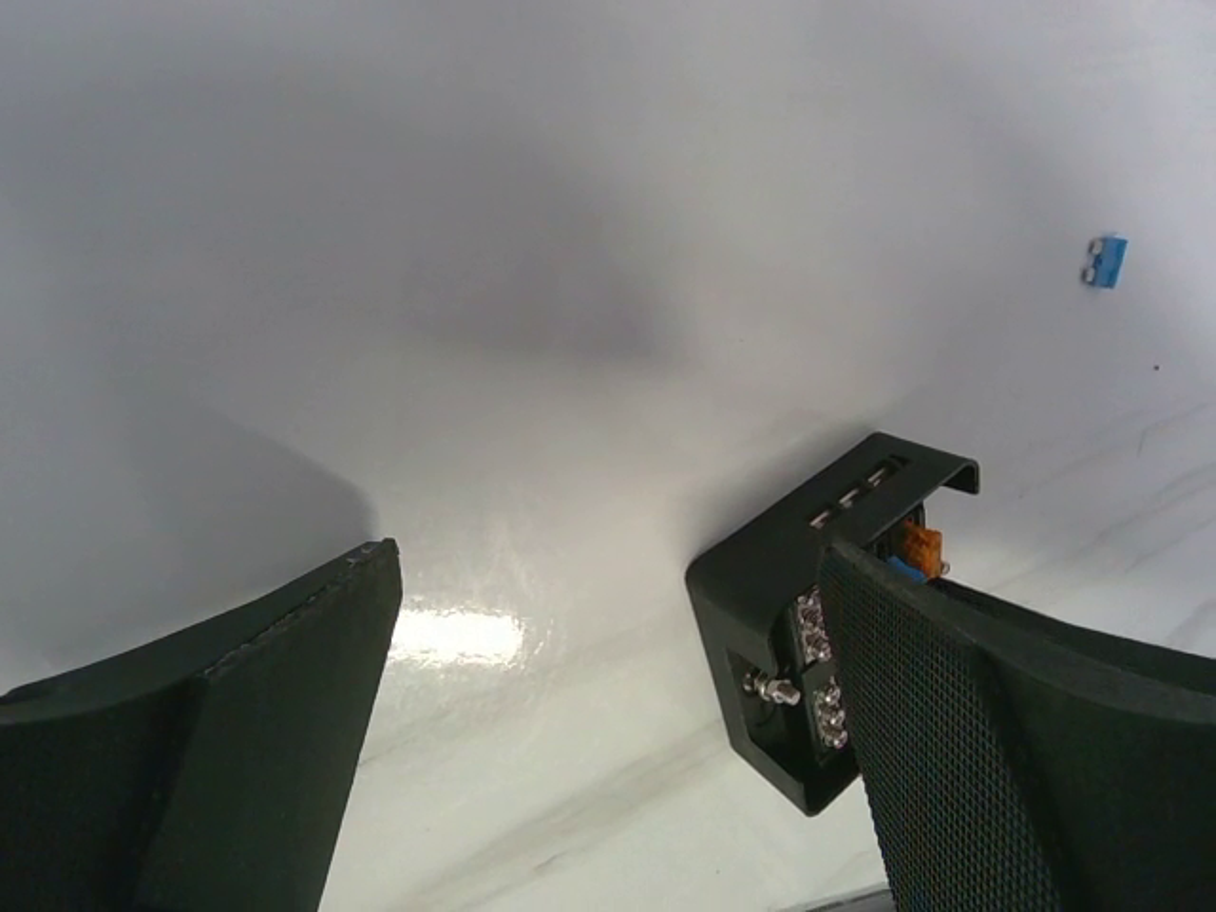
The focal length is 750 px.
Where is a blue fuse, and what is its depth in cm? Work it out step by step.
Location: (1104, 261)
Edge pixels: (1097, 285), (1111, 236)
Size in the image = sqrt((1111 - 1097)^2 + (285 - 236)^2) = 51 px
Real size: about 1.9 cm
Depth = focal length * real size / size in the image = 750 * 1.9 / 51 = 27.9 cm
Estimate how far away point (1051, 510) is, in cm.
32.5
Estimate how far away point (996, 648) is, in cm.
8.8
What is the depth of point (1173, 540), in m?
0.427
